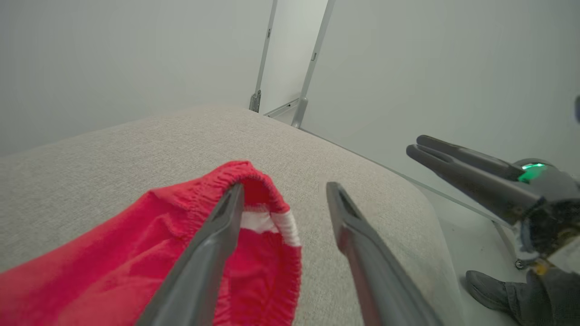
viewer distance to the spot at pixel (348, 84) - 1.01m
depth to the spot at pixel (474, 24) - 0.77m
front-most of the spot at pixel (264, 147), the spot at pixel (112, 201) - the spot at pixel (112, 201)
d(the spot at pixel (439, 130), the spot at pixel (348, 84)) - 0.45m
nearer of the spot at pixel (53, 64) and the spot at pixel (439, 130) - the spot at pixel (53, 64)
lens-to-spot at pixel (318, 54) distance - 1.01m
